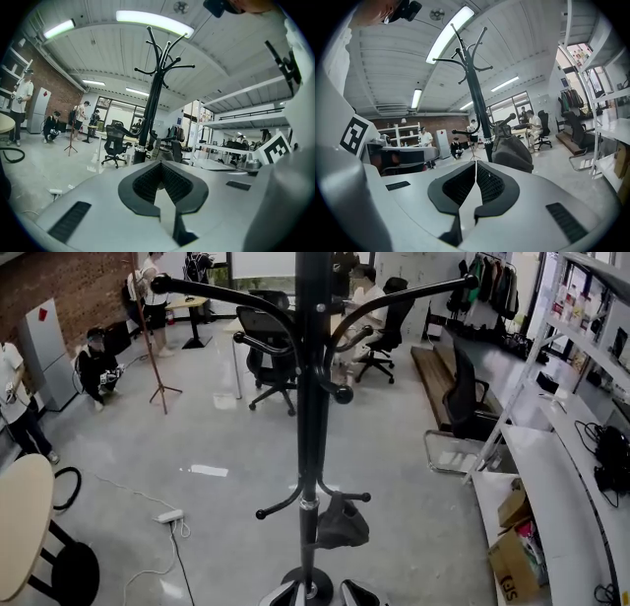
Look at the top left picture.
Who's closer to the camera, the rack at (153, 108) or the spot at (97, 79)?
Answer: The rack at (153, 108) is in front.
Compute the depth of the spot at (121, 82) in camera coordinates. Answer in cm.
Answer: The spot at (121, 82) sits about 282.8 centimetres away.
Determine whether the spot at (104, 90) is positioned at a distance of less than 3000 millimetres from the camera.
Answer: no
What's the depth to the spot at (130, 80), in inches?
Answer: Looks like 99.8 inches.
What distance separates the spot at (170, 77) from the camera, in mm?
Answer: It's roughly 2195 millimetres from the lens.
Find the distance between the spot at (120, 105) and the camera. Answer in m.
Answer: The spot at (120, 105) sits about 4.133 metres away.
